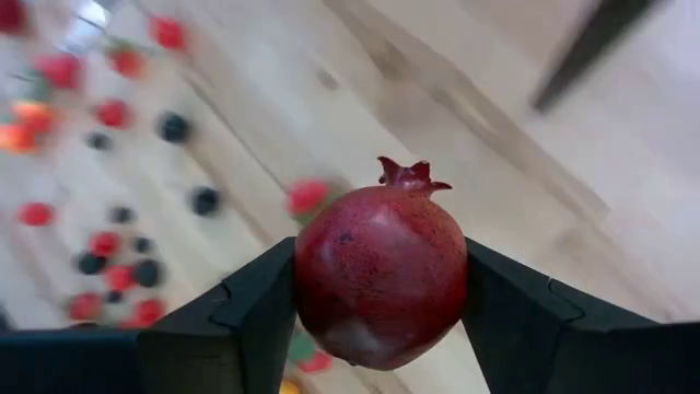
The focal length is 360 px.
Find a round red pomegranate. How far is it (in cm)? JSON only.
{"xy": [380, 277], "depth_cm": 7.7}
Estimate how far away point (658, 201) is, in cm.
18.8
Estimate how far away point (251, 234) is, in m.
0.284
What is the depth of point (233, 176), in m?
0.289
